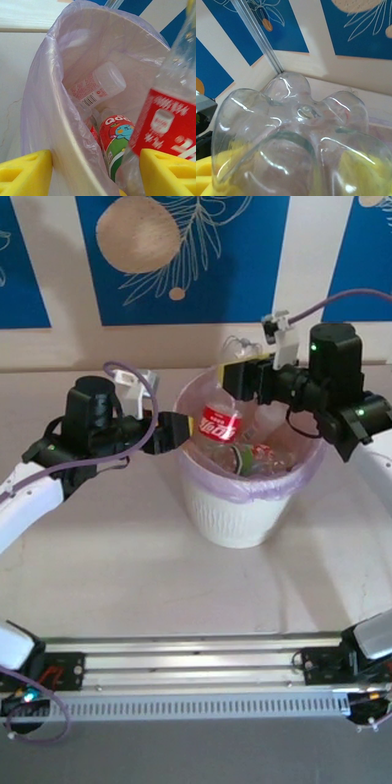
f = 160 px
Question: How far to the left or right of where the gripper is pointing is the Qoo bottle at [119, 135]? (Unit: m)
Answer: Right by 0.033 m

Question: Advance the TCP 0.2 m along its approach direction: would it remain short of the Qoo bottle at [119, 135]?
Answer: No

